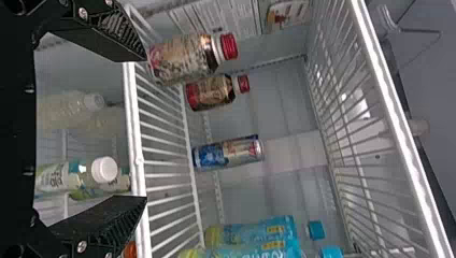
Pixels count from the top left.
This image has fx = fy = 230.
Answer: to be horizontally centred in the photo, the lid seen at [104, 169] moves right.
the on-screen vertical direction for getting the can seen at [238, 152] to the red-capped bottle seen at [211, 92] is up
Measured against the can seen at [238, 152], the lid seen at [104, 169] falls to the left in the image.
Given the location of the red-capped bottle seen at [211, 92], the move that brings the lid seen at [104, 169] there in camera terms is 15.6 cm to the right, 13.3 cm up and 10.4 cm forward.
